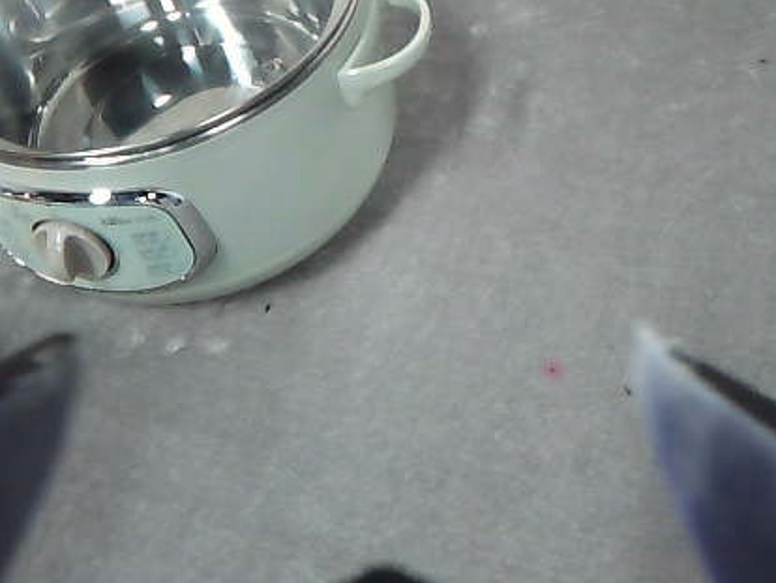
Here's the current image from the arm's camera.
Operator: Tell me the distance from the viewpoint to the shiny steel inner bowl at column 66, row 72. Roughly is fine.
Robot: It's roughly 0.53 m from the lens.
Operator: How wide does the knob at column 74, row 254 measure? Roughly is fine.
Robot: 0.04 m
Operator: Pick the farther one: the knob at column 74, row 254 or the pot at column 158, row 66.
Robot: The pot sits farther back.
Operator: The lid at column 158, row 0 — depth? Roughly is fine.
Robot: About 0.53 m from the camera.
